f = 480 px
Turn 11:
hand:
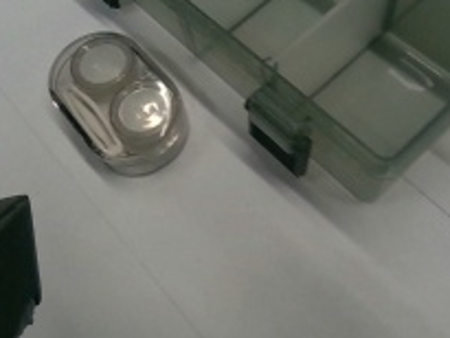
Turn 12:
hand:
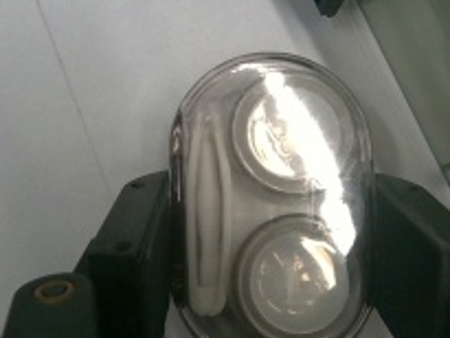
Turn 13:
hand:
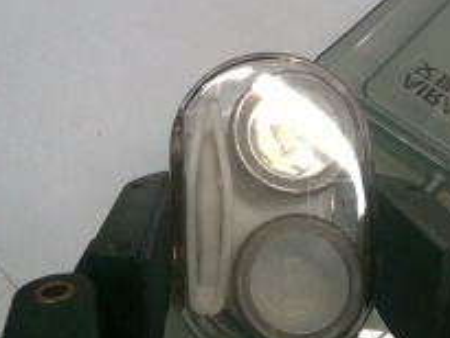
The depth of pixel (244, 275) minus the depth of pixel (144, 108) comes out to -11.1 cm.
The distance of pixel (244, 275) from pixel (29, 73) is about 16.2 cm.
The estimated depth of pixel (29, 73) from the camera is 20.4 cm.
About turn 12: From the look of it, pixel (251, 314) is 7.8 cm from the camera.
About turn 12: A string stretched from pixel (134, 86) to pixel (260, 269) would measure 6.0 cm.
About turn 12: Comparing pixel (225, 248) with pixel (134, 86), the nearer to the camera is pixel (225, 248).
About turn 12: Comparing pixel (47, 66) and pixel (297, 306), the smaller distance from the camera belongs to pixel (297, 306).
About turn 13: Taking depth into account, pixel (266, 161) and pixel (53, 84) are 14.6 cm apart.
